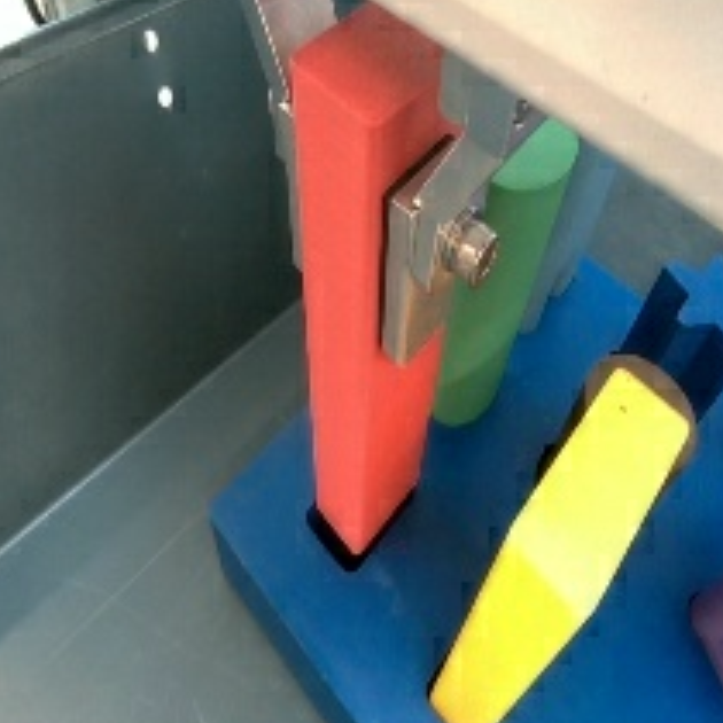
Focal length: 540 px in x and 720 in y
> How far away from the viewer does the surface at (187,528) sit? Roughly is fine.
About 0.27 m
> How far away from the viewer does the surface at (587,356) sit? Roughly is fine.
About 0.28 m
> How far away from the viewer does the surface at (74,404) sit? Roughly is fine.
About 0.26 m
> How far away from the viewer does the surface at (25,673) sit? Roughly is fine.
About 0.23 m
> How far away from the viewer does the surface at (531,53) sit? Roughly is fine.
About 0.07 m
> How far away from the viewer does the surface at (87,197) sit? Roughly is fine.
About 0.24 m
